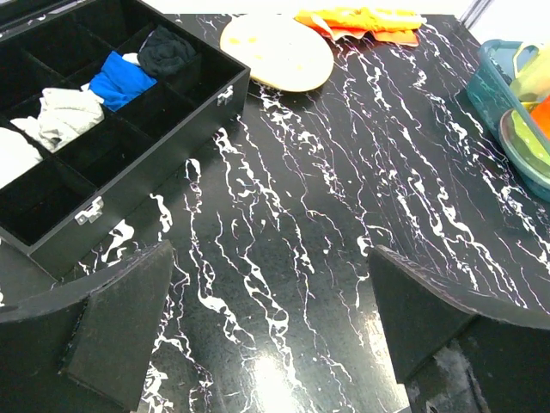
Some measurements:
Which side of the black box at pixel (62, 206) would you tap to send it away from the middle of the picture, right or left?
=> Right.
Which way, right or left, is the wrong direction to pan the camera to centre the black box at pixel (62, 206)?
=> Right.
Which border of the frame, right or left, lies nearest the cloth at pixel (121, 81)?
=> Left.
